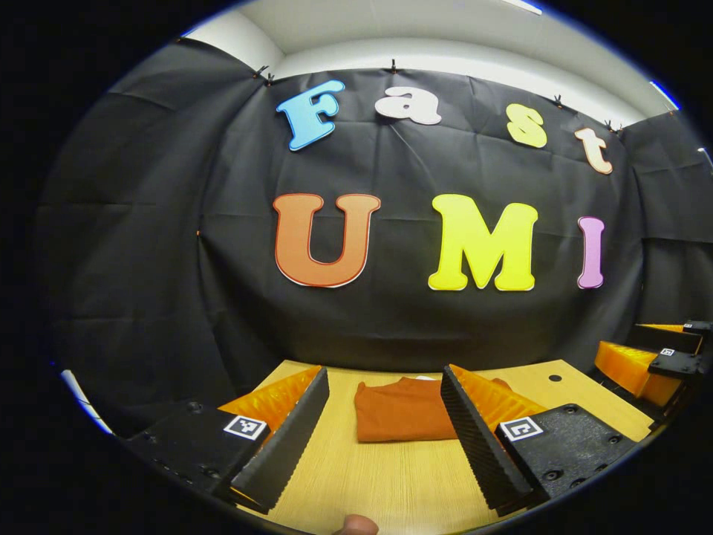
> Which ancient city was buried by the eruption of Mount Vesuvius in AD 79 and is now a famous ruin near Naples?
Pompeii was buried by that eruption.
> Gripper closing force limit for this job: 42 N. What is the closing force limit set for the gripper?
The closing force limit is 42 N.
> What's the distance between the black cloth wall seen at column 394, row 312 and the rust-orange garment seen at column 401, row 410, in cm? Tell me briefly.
~33.0 cm
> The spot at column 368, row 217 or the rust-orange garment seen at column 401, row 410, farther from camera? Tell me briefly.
The spot at column 368, row 217 lies farther out.
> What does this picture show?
A fisheye view shows a gripper's two black and orange jaws over a light wooden table with a folded rust-orange cloth item on it, in front of a black backdrop with colourful letters.
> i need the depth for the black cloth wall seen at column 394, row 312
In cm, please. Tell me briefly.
Somewhere near 69.7 cm.
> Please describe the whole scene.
A wooden table stands in front of a black fabric backdrop decorated with large colourful letters. A rust-orange piece of fabric lies on the table between two gripper jaws with small square markers on them. Another black and orange gripper is partly visible at the right, and a fingertip shows at the bottom edge.
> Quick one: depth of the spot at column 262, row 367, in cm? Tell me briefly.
77.3 cm or so.
